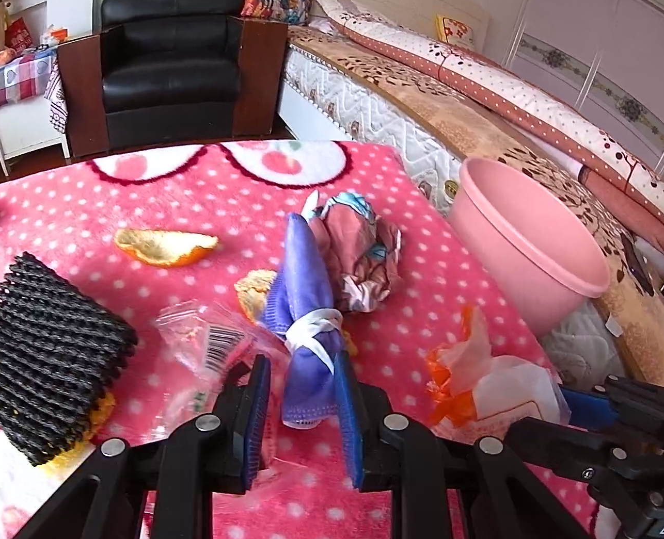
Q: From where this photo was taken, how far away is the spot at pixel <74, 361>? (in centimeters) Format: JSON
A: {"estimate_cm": 9.8}
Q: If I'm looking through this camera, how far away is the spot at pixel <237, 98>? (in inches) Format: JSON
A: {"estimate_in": 44.4}
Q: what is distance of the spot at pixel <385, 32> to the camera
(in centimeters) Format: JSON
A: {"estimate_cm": 94.6}
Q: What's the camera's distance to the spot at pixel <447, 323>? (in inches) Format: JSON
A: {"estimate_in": 7.9}
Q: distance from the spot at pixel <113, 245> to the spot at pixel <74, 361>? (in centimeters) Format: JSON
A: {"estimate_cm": 10.0}
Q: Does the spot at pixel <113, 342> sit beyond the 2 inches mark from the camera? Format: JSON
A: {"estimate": true}
